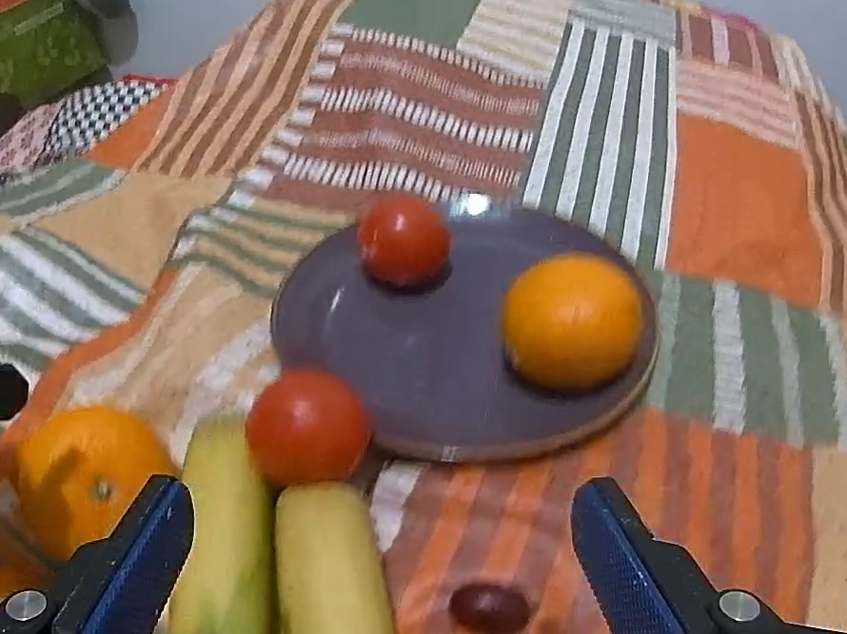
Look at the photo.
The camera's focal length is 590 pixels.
(1) How wide does the hand have to open to take the tomato @ [308, 422]?
Solution: about 4.4 centimetres
(2) For the log: distance between the dark purple round plate @ [424, 362] and the tomato @ [308, 422]?
Solution: about 9.4 centimetres
